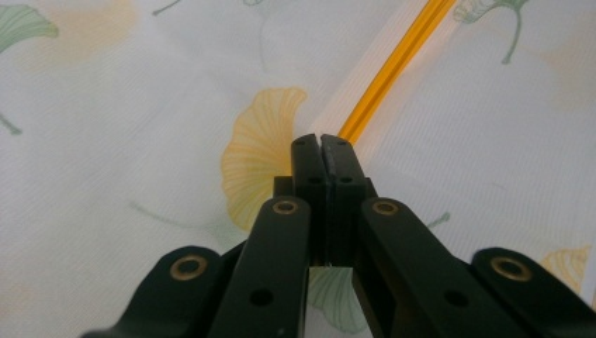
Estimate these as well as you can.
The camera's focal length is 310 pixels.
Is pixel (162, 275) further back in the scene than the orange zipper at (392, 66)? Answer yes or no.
No.
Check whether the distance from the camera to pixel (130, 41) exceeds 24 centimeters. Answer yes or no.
No.
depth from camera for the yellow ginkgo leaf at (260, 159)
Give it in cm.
11.9 centimeters.
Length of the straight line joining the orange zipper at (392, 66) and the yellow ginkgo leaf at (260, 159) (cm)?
7.2 centimeters.
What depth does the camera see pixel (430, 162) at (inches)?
4.8 inches.
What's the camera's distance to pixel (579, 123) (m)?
0.133 meters.
